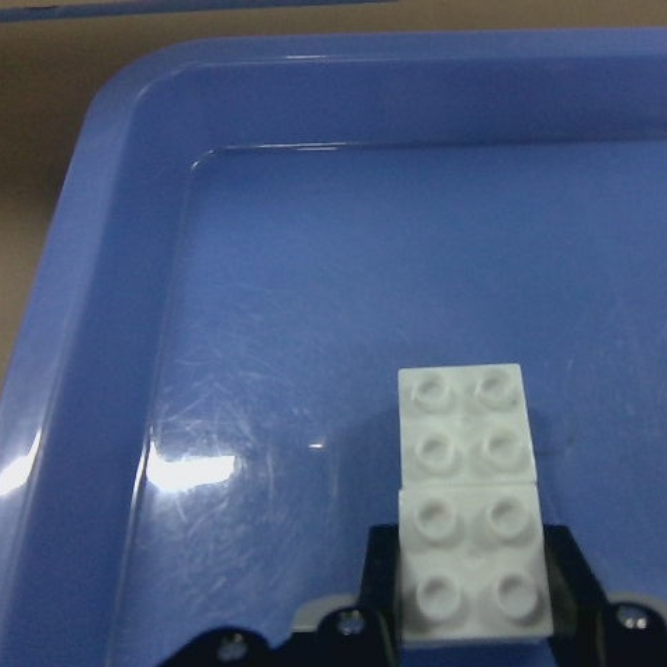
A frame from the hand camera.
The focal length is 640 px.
How far sideways, vertically and forward or back is the white blocks near 470,471 from the tool tip, in cm?
=> left 0.1 centimetres, up 2.6 centimetres, back 0.4 centimetres
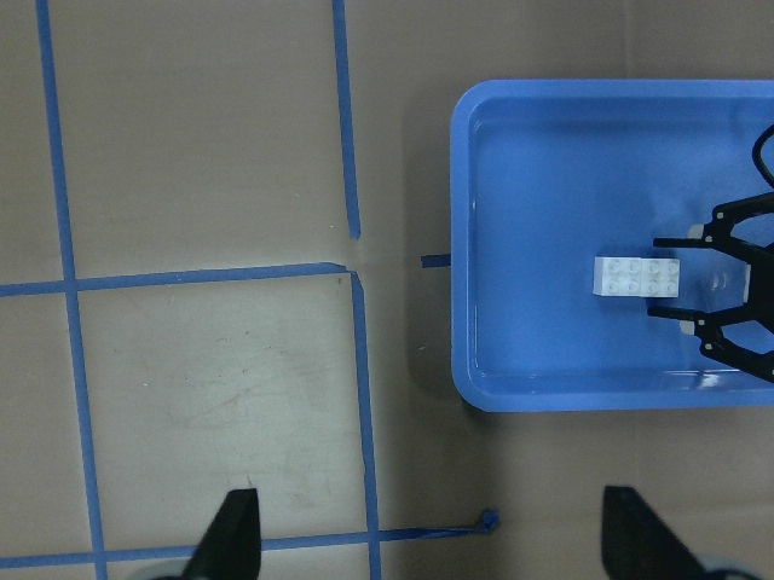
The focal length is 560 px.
How far sideways, vertically and forward or back is the tray near 544,157 from the tool tip, in cm?
=> right 11.8 centimetres, up 13.8 centimetres, forward 33.0 centimetres
